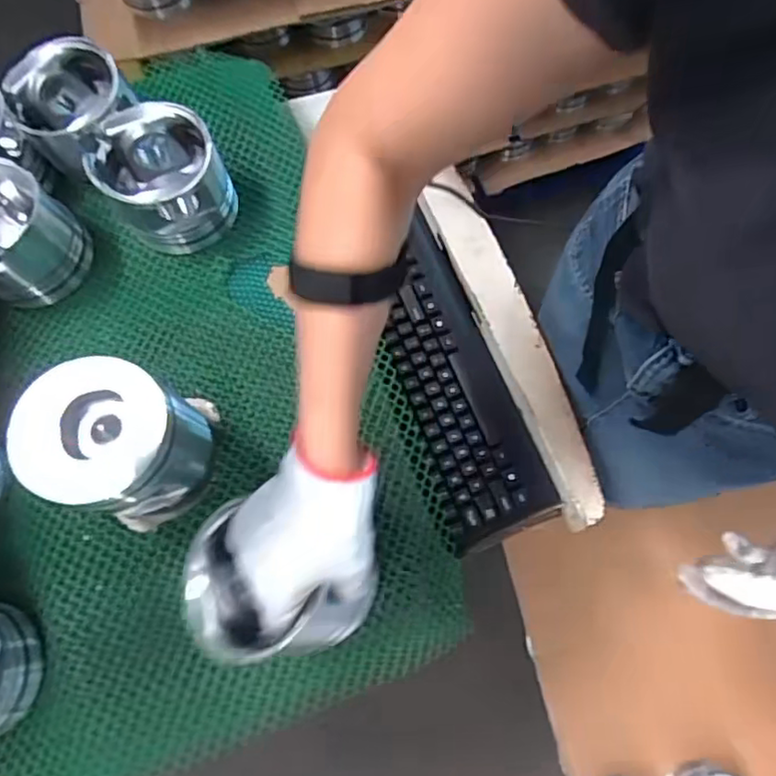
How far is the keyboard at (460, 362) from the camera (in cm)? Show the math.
Edge pixels: (416, 214), (552, 515)
Real size ~ 37.2 cm
Apparent size = sqrt((552 - 416)**2 + (515 - 214)**2) = 330 px
Focal length ~ 630 px
Distance from the camera = focal length * real size / apparent size = 630 * 37.2 / 330 = 71.0 cm
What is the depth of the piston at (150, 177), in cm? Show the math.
Edge pixels: (127, 107), (199, 251)
Real size ~ 16.0 cm
Apparent size = sqrt((199 - 127)**2 + (251 - 107)**2) = 161 px
Distance from the camera = focal length * real size / apparent size = 630 * 16.0 / 161 = 62.6 cm
